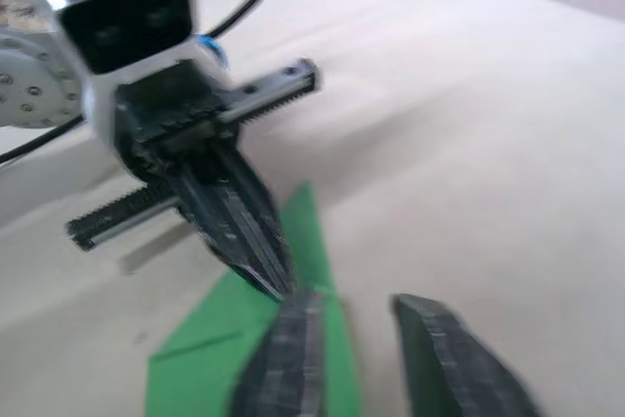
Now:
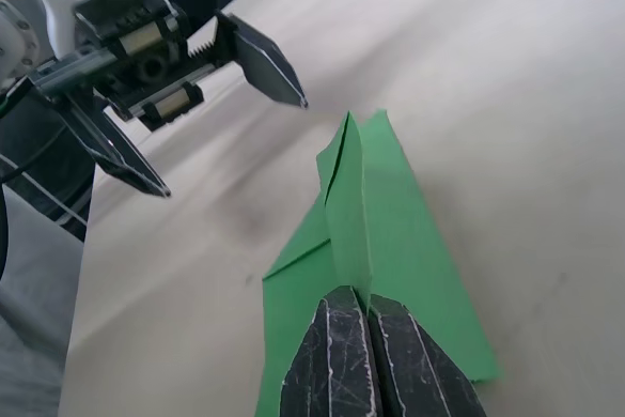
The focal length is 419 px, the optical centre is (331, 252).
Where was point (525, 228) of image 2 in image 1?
hidden
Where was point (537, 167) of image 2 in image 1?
[455, 286]
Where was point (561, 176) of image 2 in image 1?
[474, 304]
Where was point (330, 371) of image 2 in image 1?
on the gripper
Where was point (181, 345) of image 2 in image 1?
[47, 404]
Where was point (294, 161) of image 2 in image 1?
hidden
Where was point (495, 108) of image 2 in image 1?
[424, 205]
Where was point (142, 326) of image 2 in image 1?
out of view
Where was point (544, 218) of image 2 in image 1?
hidden
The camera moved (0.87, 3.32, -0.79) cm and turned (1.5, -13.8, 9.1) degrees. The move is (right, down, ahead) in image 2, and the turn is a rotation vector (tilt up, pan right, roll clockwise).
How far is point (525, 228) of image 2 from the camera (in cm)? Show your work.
Match in image 1: hidden, so can't triangulate
Estimated depth ≈ 12.2 cm
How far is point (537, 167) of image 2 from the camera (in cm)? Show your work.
Match in image 1: (455, 286)
Lens distortion: small
Without the rotation = (455, 286) rotated by (-1.5, 13.8, -9.1) degrees = (581, 271)
Disparity in y = 271 - 167 = 104 px
Pixels from centre = 271 - 252 = 19 px
Depth = (focal length · move down - pixels from centre · move ahead) / disparity = (419 · 3.32 - 19 · (-0.79)) / 104 = (1391.08 - (-15.01)) / 104 = 1406.09 / 104 = 13.5 cm
